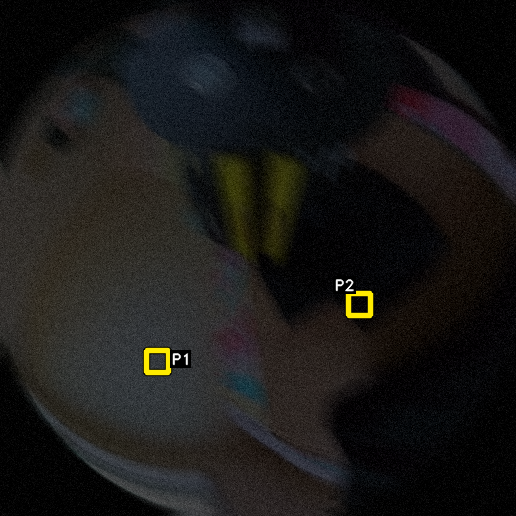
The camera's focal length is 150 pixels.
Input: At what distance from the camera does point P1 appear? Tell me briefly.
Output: Around 898 millimeters.
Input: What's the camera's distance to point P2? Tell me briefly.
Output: Approximately 206 millimeters.
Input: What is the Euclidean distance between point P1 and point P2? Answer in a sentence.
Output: I get 1448 millimeters.
